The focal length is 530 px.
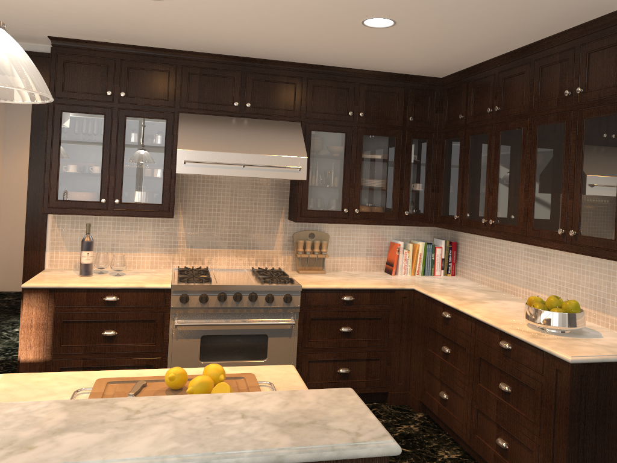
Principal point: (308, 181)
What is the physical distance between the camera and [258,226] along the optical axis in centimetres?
442

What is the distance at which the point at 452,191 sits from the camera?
4.23 m

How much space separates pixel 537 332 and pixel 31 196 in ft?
11.7

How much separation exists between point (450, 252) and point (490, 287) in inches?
21.3

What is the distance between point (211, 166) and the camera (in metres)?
3.74

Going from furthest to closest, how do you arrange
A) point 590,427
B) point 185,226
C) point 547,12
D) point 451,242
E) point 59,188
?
point 451,242 → point 185,226 → point 59,188 → point 547,12 → point 590,427

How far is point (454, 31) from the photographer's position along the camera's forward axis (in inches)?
124

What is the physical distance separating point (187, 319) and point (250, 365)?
0.56 meters

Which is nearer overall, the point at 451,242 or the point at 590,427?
the point at 590,427

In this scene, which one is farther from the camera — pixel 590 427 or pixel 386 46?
pixel 386 46

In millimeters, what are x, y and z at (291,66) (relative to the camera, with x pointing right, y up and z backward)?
(-130, 903, -4171)

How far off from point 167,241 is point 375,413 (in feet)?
6.71

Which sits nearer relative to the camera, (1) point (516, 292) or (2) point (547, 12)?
(2) point (547, 12)

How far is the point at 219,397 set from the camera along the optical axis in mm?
1334

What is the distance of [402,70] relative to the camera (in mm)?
4250

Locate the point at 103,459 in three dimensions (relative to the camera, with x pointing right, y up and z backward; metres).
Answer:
(-0.39, -0.53, -1.02)

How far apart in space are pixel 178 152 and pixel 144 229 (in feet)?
2.86

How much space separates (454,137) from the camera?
4232 millimetres

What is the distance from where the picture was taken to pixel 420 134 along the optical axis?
14.5 ft

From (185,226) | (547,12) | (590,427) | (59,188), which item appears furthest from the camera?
(185,226)

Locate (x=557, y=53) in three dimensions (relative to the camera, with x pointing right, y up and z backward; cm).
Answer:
(146, 75, -311)

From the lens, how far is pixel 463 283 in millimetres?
4307

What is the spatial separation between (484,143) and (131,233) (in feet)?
9.07
